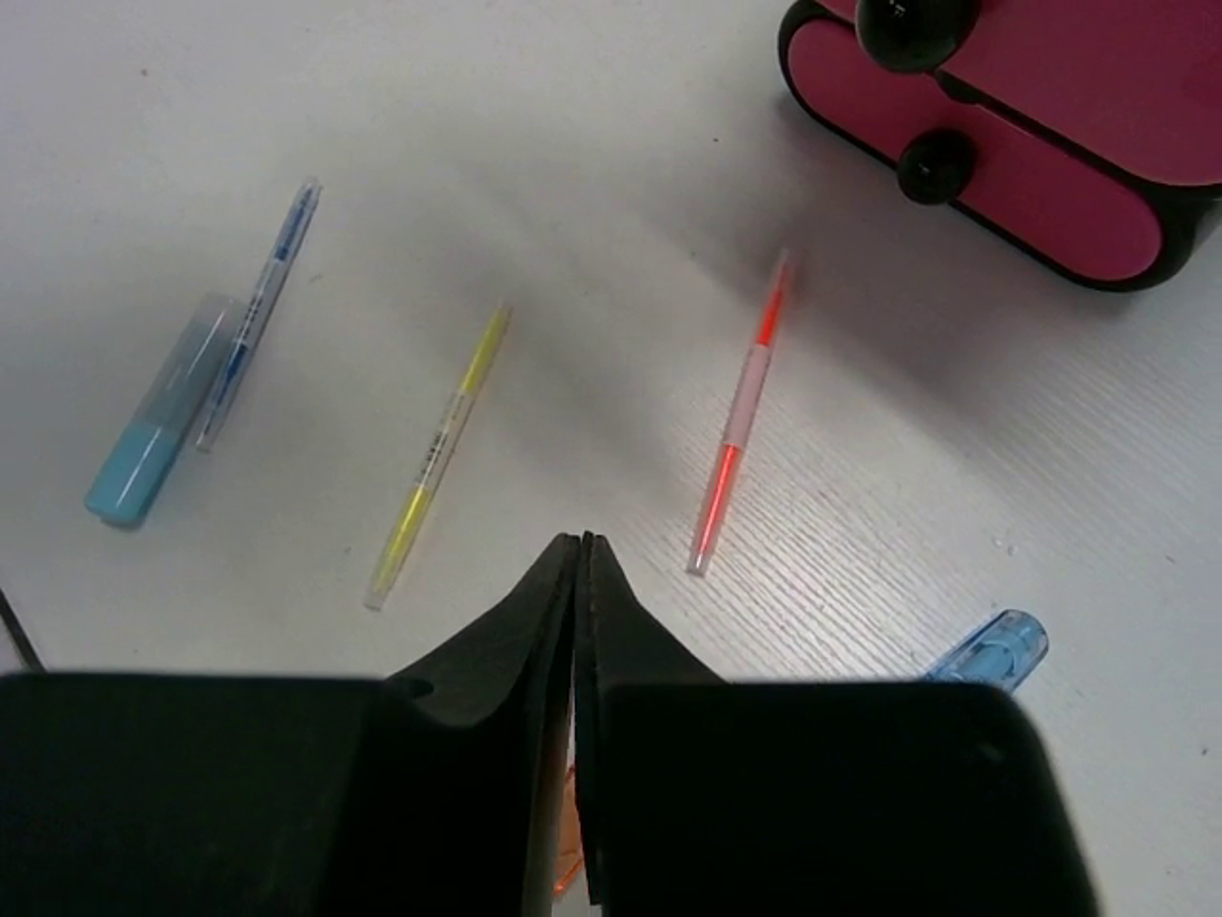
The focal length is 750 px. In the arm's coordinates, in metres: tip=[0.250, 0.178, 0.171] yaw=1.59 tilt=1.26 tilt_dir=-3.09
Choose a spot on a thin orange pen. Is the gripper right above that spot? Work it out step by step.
Thin orange pen: at (736, 434)
Going straight down, the gripper lands at: (643, 656)
Offset right in the picture ≈ 0.041 m
Offset up in the picture ≈ 0.089 m
Picture right, in the arm's axes = (cos(yaw), sin(yaw)) = (cos(1.59), sin(1.59)) = (-0.019, 1.000)
Picture up, in the arm's axes = (-sin(yaw), cos(yaw)) = (-1.000, -0.019)
Move = offset right × picture right + offset up × picture up = 0.041 × (-0.019, 1.000) + 0.089 × (-1.000, -0.019) = (-0.090, 0.039) m
Target = tip + move = (0.250, 0.178) + (-0.090, 0.039) = (0.160, 0.217) m
Distance to move = √((-0.090)² + 0.039²) = 0.098 m
Lined up (within 0.02 m)? 0.098 ≥ 0.02, so no
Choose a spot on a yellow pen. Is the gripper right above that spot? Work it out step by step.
Yellow pen: at (455, 415)
Going straight down, the gripper lands at: (643, 656)
Offset right in the picture ≈ -0.082 m
Offset up in the picture ≈ 0.104 m
Picture right, in the arm's axes = (cos(yaw), sin(yaw)) = (cos(1.59), sin(1.59)) = (-0.019, 1.000)
Picture up, in the arm's axes = (-sin(yaw), cos(yaw)) = (-1.000, -0.019)
Move = offset right × picture right + offset up × picture up = -0.082 × (-0.019, 1.000) + 0.104 × (-1.000, -0.019) = (-0.102, -0.084) m
Target = tip + move = (0.250, 0.178) + (-0.102, -0.084) = (0.148, 0.094) m
Distance to move = √((-0.102)² + (-0.084)²) = 0.132 m
Lined up (within 0.02 m)? 0.132 ≥ 0.02, so no
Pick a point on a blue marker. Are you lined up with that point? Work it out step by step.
Blue marker: at (134, 472)
Going straight down, the gripper lands at: (643, 656)
Offset right in the picture ≈ -0.227 m
Offset up in the picture ≈ 0.080 m
Picture right, in the arm's axes = (cos(yaw), sin(yaw)) = (cos(1.59), sin(1.59)) = (-0.019, 1.000)
Picture up, in the arm's axes = (-sin(yaw), cos(yaw)) = (-1.000, -0.019)
Move = offset right × picture right + offset up × picture up = -0.227 × (-0.019, 1.000) + 0.080 × (-1.000, -0.019) = (-0.076, -0.229) m
Target = tip + move = (0.250, 0.178) + (-0.076, -0.229) = (0.174, -0.051) m
Distance to move = √((-0.076)² + (-0.229)²) = 0.241 m
Lined up (within 0.02 m)? 0.241 ≥ 0.02, so no
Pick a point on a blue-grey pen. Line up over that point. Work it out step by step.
Blue-grey pen: at (302, 209)
Going straight down, the gripper lands at: (643, 656)
Offset right in the picture ≈ -0.176 m
Offset up in the picture ≈ 0.229 m
Picture right, in the arm's axes = (cos(yaw), sin(yaw)) = (cos(1.59), sin(1.59)) = (-0.019, 1.000)
Picture up, in the arm's axes = (-sin(yaw), cos(yaw)) = (-1.000, -0.019)
Move = offset right × picture right + offset up × picture up = -0.176 × (-0.019, 1.000) + 0.229 × (-1.000, -0.019) = (-0.226, -0.180) m
Target = tip + move = (0.250, 0.178) + (-0.226, -0.180) = (0.024, -0.002) m
Distance to move = √((-0.226)² + (-0.180)²) = 0.289 m
Lined up to begin with (within 0.02 m)? 0.289 ≥ 0.02, so no
